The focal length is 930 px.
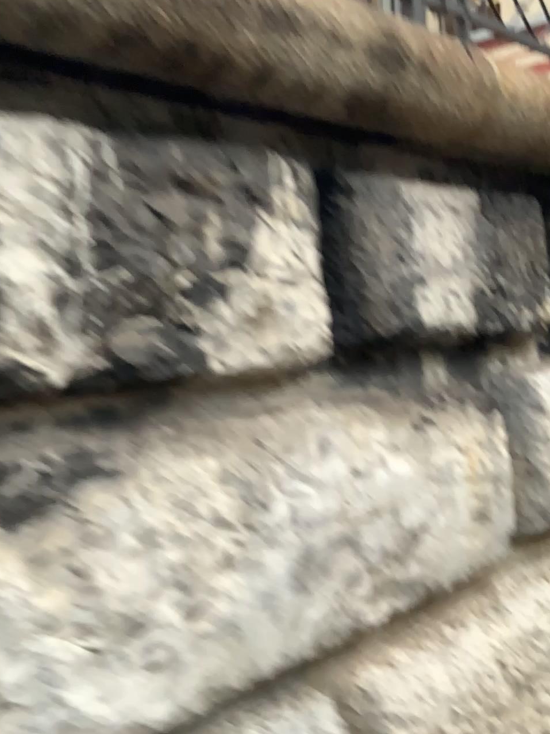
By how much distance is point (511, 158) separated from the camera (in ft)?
6.78

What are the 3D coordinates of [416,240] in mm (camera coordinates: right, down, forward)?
(268, -238, 1727)

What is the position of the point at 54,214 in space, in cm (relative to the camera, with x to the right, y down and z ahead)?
(-27, -18, 112)

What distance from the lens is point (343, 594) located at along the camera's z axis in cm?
150

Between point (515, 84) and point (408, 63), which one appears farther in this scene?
point (515, 84)

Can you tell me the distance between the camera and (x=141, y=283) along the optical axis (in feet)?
4.01

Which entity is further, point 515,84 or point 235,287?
point 515,84

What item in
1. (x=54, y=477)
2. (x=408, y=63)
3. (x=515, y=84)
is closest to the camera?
(x=54, y=477)

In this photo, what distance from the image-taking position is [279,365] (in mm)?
1472

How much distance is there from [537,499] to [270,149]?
104 centimetres

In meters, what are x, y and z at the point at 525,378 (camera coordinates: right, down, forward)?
(0.55, 0.03, 2.03)

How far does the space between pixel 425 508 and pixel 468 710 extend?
0.35m

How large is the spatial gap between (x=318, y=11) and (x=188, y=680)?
935 millimetres

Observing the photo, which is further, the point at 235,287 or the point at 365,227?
the point at 365,227

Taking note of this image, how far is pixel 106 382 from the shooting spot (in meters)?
1.22

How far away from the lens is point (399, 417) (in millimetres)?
1661

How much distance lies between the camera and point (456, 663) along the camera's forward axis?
165 cm

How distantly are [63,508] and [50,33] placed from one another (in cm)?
56

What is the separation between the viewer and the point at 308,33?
1.32 m

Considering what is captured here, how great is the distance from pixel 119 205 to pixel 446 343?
91cm

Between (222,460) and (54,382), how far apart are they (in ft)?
0.93

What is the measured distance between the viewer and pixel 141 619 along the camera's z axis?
3.85 feet

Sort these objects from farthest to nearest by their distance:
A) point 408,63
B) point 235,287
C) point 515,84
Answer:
point 515,84 > point 408,63 > point 235,287
